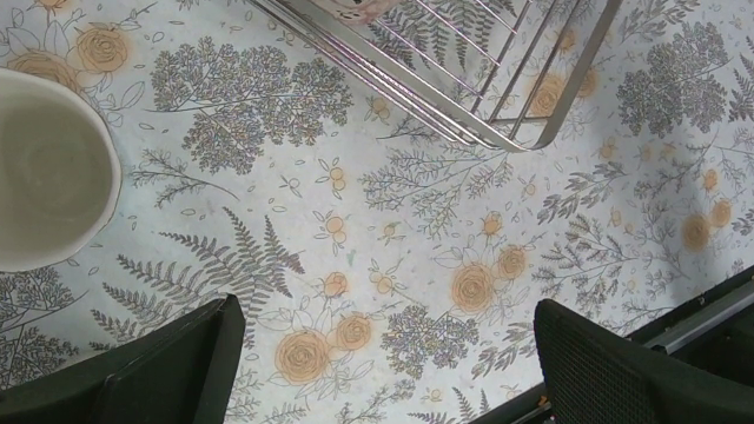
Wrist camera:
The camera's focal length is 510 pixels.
If an object sitting exactly at the photo's centre swapped places with the mug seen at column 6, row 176, which way would the mug move, left or right? -> right
Suppose a toy car drives from the mug straight to the photo's left side. Does it have to cross the middle of the photo? -> no
